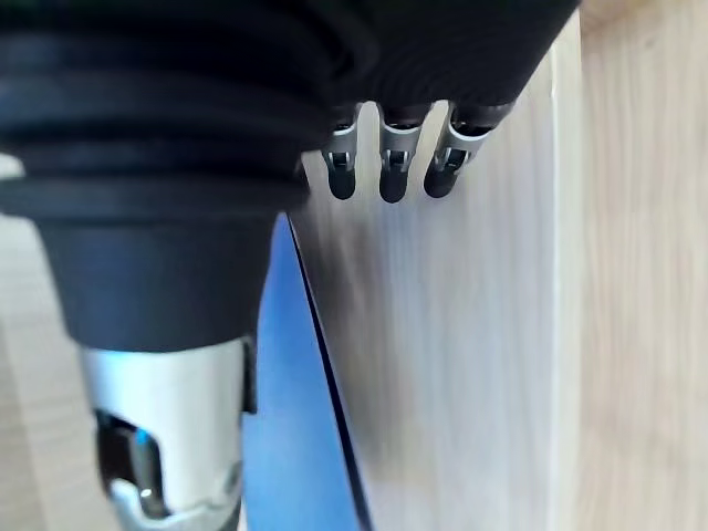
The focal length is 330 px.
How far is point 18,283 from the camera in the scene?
0.941ft

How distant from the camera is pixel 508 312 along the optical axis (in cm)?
14.4

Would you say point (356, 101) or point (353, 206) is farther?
point (353, 206)

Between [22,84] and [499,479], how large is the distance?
8.10 inches

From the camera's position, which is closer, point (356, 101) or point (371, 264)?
point (356, 101)

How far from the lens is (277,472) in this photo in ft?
0.57

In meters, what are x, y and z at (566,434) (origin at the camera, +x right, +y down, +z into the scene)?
(0.093, 0.065, 0.138)

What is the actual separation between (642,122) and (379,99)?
1.550ft

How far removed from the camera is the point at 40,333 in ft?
0.99

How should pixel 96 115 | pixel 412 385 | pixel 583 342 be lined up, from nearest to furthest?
pixel 96 115, pixel 412 385, pixel 583 342

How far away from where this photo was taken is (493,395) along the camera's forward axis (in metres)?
0.16

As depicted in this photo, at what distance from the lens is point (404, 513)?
8.75 inches

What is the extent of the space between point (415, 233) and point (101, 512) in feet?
1.41

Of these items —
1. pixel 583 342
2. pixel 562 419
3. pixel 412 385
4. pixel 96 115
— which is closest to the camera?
pixel 96 115

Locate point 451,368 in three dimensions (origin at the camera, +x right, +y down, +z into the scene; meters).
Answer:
(0.056, 0.046, 0.173)

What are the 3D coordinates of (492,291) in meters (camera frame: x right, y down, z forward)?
(0.066, 0.005, 0.149)

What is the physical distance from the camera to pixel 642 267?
0.39 m

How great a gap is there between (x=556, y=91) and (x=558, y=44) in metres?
0.01

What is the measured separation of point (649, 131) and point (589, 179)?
77 millimetres

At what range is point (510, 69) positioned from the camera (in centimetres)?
7.0

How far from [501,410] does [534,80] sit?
0.448ft

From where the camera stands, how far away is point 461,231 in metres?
0.16

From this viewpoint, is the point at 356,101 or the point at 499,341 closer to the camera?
the point at 356,101
